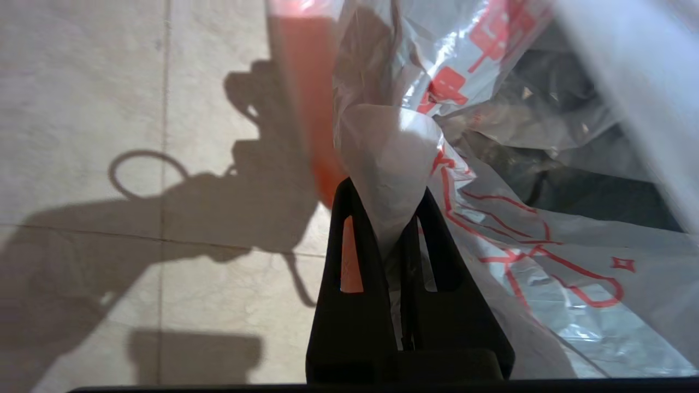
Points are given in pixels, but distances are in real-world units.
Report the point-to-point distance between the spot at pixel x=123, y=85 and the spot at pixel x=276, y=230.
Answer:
The distance separating the spot at pixel x=123, y=85 and the spot at pixel x=276, y=230 is roughly 20.2 cm.
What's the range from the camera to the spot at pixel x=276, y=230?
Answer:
The camera is separated from the spot at pixel x=276, y=230 by 38.4 cm.
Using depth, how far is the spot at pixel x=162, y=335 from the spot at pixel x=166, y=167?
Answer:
The spot at pixel x=162, y=335 and the spot at pixel x=166, y=167 are 19.5 cm apart.
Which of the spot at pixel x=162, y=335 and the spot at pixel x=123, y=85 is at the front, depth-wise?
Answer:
In the depth comparison of the spot at pixel x=162, y=335 and the spot at pixel x=123, y=85, the closer one is the spot at pixel x=123, y=85.
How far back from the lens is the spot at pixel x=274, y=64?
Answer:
The spot at pixel x=274, y=64 appears at a camera distance of 34.1 cm.
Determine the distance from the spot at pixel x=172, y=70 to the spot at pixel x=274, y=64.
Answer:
The spot at pixel x=172, y=70 and the spot at pixel x=274, y=64 are 9.6 cm apart.
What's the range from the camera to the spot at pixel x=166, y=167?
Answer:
The camera sees the spot at pixel x=166, y=167 at a depth of 35.7 cm.
